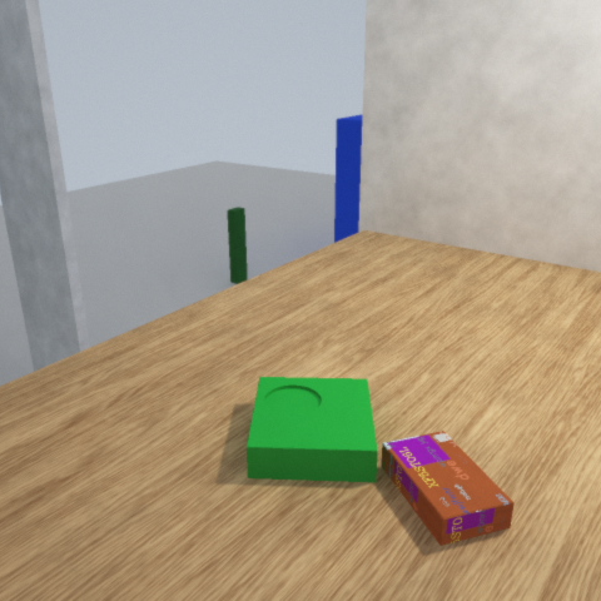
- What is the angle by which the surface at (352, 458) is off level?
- 90°
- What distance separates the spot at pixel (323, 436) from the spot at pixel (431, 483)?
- 8.9cm
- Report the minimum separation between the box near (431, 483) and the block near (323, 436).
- 0.6cm
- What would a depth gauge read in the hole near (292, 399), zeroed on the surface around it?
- 0.3cm
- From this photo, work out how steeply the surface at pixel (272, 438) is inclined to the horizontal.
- 0°
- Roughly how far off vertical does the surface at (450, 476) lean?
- 90°
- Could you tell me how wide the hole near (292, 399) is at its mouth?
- 5.0cm
